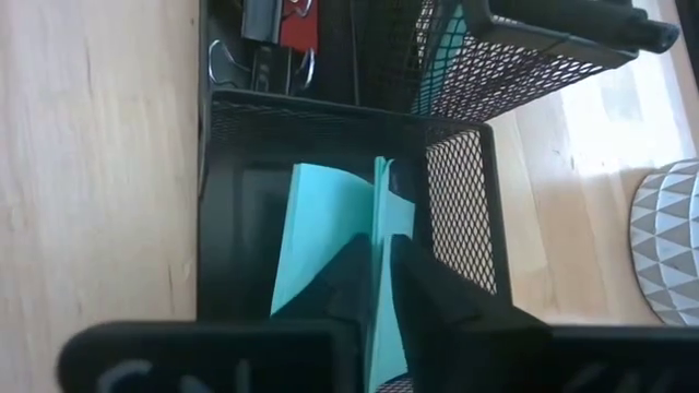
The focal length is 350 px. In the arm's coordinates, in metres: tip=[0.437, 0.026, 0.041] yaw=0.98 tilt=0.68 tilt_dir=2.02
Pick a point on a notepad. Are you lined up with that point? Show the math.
Notepad: at (327, 236)
Where the gripper would land, going straight down: (331, 260)
Error right in the image: about -0.016 m
Error up in the image: about 0.006 m
Image right, in the arm's axes = (cos(yaw), sin(yaw)) = (cos(0.98), sin(0.98)) = (0.557, 0.830)
Image up, in the arm's axes = (-sin(yaw), cos(yaw)) = (-0.830, 0.557)
Move = error right * image right + error up * image up = -0.016 * (0.557, 0.830) + 0.006 * (-0.830, 0.557) = (-0.014, -0.010) m
Target = tip + move = (0.437, 0.026) + (-0.014, -0.010) = (0.423, 0.016) m
Length of the move = sqrt((-0.014)^2 + (-0.010)^2) = 0.017 m
Lined up (within 0.02 m)? 0.017 < 0.02, so yes
